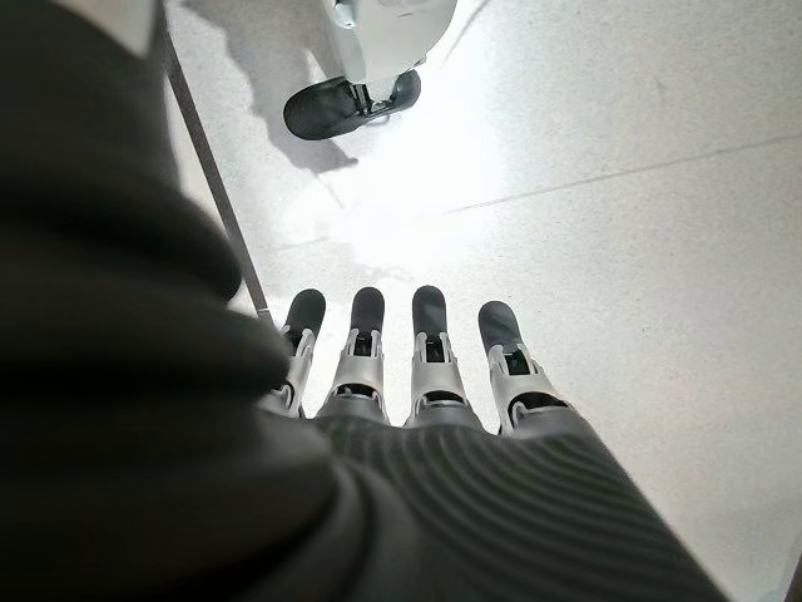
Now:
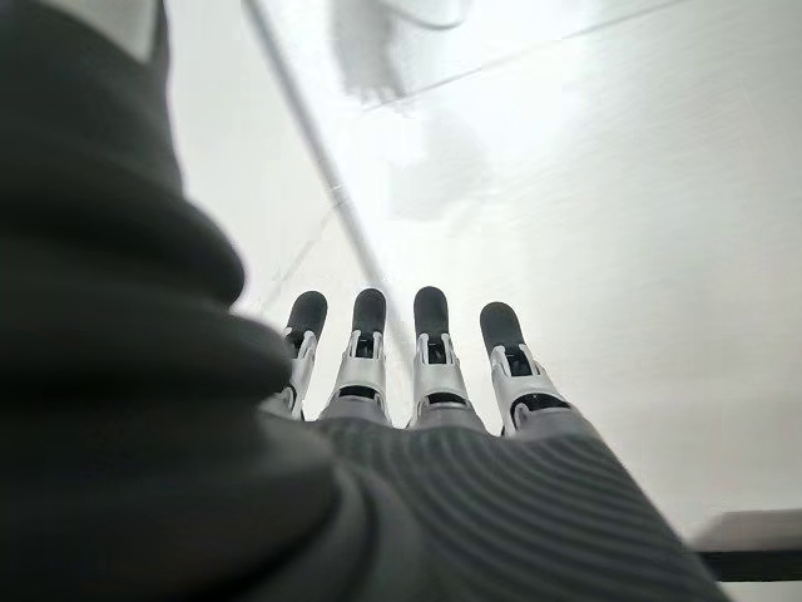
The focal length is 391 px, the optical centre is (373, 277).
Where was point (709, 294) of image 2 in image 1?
[603, 423]
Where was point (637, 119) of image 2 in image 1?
[532, 270]
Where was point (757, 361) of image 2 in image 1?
[648, 488]
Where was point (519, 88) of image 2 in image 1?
[436, 235]
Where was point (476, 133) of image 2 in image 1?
[400, 268]
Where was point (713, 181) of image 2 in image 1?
[595, 325]
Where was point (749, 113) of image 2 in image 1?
[617, 273]
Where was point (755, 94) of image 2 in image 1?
[620, 259]
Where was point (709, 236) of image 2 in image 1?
[597, 371]
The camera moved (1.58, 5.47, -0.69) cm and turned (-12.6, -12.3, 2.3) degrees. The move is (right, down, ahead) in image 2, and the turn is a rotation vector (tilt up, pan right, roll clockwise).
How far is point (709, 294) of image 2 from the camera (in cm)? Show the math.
In image 1: (603, 423)
Lens distortion: too large to triangulate
Depth by eye ≈ 57.9 cm
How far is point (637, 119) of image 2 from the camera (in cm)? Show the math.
In image 1: (532, 270)
Lens distortion: too large to triangulate
Depth by eye ≈ 49.0 cm
